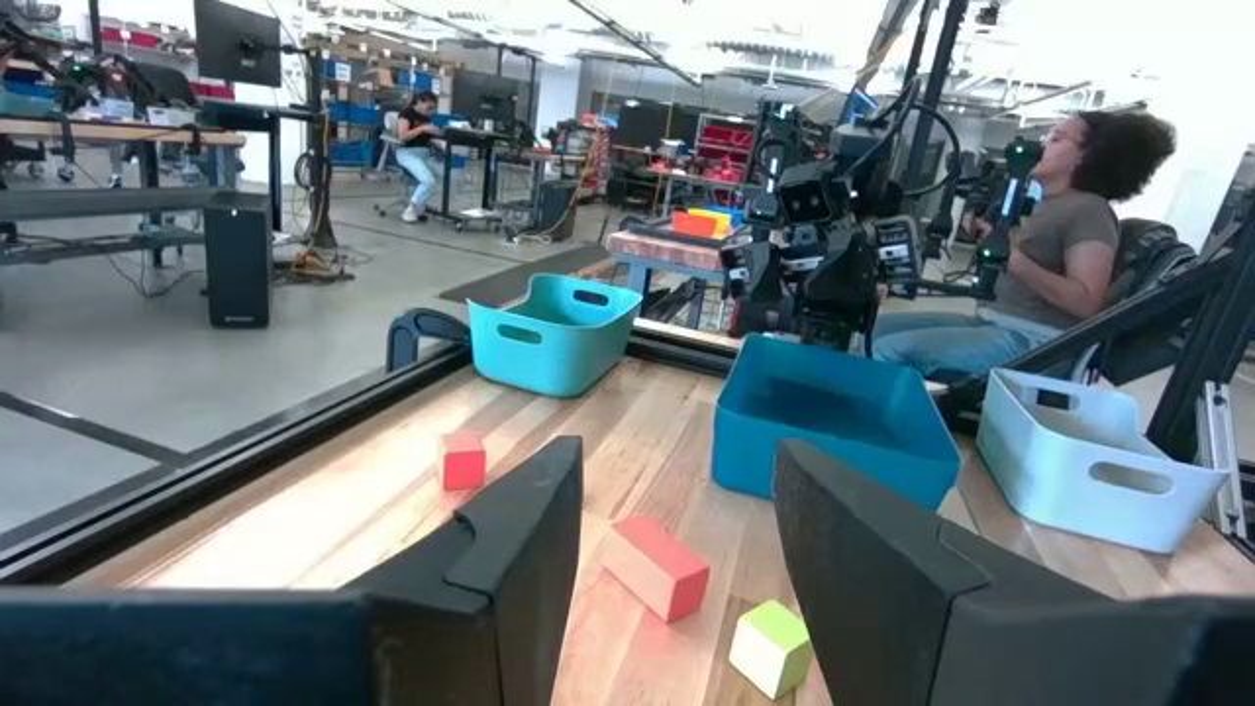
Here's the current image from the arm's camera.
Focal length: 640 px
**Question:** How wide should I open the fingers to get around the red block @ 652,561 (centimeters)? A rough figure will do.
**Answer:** about 4 cm

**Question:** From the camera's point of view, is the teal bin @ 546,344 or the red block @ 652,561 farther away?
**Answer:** the teal bin

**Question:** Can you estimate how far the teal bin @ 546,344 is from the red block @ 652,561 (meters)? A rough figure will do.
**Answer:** about 0.29 m

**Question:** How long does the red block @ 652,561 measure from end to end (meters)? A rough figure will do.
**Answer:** about 0.06 m

